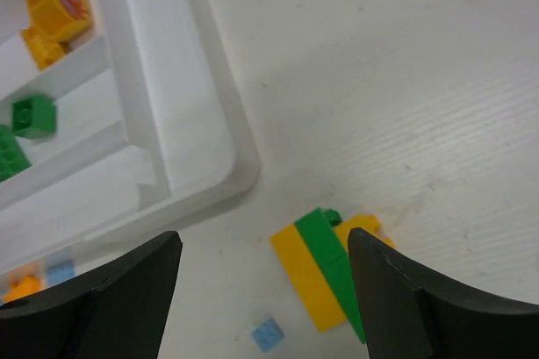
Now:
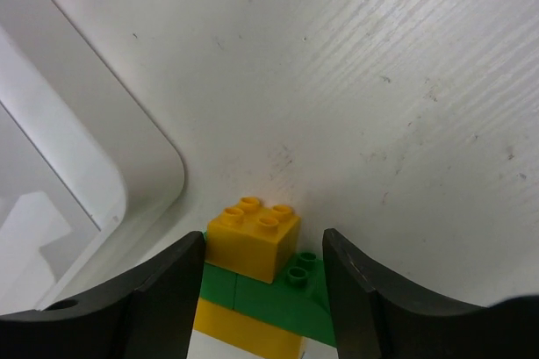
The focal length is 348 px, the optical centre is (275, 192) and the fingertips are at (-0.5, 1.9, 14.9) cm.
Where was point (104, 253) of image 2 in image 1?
[180, 205]
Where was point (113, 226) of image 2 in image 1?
[206, 185]
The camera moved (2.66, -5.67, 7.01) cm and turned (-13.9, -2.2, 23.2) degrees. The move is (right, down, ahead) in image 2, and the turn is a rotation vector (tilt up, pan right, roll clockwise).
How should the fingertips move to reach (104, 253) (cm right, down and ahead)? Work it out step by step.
Same point in image 1: (180, 205)
Lens distortion: small
Without the rotation = (180, 205) rotated by (13.9, 2.2, -23.2) degrees = (189, 156)
Disparity in y = 156 - 253 = -97 px
Pixels from centre = 156 - 192 = -36 px
Depth = (focal length * move down - pixels from centre * move ahead) / disparity = (348 * (-5.67) - (-36) * 7.01) / (-97) = (-1973.16 - (-252.36)) / (-97) = -1720.8 / (-97) = 17.7 cm
Right of the camera = (x - centre x) * depth / focal length = (104 - 275) * 17.7 / 348 = -8.7 cm
Down from the camera = (y - centre y) * depth / focal length = (253 - 192) * 17.7 / 348 = 3.1 cm
Offset = (right, down, depth) - fingertips = (-8.7, 3.1, 17.7) - (-0.5, 1.9, 14.9) = (-8.2, 1.2, 2.8) cm
Between the fingers? no
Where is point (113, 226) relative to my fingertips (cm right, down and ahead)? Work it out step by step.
Same point in image 1: (206, 185)
Lens distortion: small
Without the rotation = (206, 185) rotated by (13.9, 2.2, -23.2) degrees = (204, 127)
Disparity in y = 127 - 226 = -99 px
Pixels from centre = 127 - 192 = -65 px
Depth = (focal length * move down - pixels from centre * move ahead) / disparity = (348 * (-5.67) - (-65) * 7.01) / (-99) = (-1973.16 - (-455.65)) / (-99) = -1517.51 / (-99) = 15.3 cm
Right of the camera = (x - centre x) * depth / focal length = (113 - 275) * 15.3 / 348 = -7.1 cm
Down from the camera = (y - centre y) * depth / focal length = (226 - 192) * 15.3 / 348 = 1.5 cm
Offset = (right, down, depth) - fingertips = (-7.1, 1.5, 15.3) - (-0.5, 1.9, 14.9) = (-6.6, -0.4, 0.4) cm
Between the fingers? no
